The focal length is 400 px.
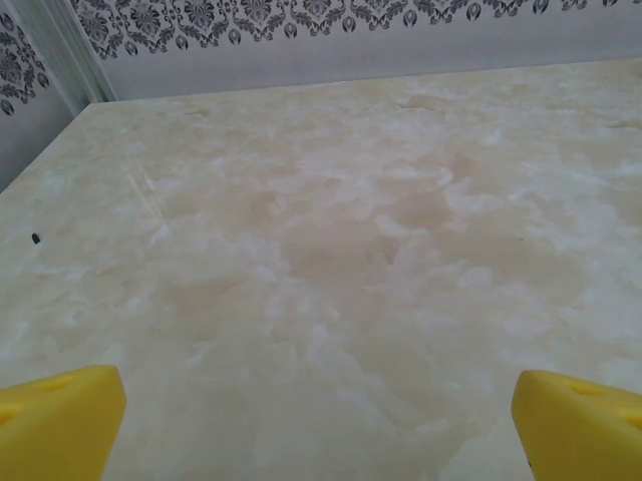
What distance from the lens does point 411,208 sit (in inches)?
9.85

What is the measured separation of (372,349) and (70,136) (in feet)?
1.16

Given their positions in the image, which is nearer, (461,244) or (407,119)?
(461,244)

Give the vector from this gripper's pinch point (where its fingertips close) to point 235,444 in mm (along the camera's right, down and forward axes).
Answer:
(-36, 55, 80)

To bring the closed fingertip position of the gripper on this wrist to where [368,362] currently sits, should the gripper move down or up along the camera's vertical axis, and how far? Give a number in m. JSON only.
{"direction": "down", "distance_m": 0.023}

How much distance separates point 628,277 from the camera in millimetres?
198

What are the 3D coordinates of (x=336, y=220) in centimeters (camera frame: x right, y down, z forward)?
(1.4, -1.5, 25.3)

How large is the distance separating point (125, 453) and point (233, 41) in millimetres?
369

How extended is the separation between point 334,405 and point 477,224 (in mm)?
134

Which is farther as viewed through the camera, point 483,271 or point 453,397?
point 483,271

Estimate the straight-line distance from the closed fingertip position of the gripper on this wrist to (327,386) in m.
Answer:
0.10

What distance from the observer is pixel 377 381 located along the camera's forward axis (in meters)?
0.18

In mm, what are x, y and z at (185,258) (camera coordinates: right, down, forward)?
(-81, 9, 248)

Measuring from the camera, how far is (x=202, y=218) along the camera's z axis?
0.27 m

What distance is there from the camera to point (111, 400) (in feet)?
0.29

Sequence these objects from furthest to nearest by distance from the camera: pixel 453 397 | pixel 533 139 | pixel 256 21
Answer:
pixel 256 21 → pixel 533 139 → pixel 453 397

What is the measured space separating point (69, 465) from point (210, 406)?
0.12m

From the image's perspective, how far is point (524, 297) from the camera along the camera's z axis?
200mm

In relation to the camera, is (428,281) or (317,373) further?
(428,281)

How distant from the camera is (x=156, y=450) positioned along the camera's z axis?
0.18 meters

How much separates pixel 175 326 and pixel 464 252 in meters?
0.17

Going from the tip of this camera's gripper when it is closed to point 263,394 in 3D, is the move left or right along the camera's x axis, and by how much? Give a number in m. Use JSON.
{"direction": "left", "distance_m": 0.025}

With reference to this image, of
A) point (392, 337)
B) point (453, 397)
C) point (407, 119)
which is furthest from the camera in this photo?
point (407, 119)

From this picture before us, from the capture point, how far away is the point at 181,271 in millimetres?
242

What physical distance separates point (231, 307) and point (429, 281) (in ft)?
0.36

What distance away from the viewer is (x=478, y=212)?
240 mm

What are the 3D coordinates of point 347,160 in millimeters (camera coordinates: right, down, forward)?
(25, -62, 294)
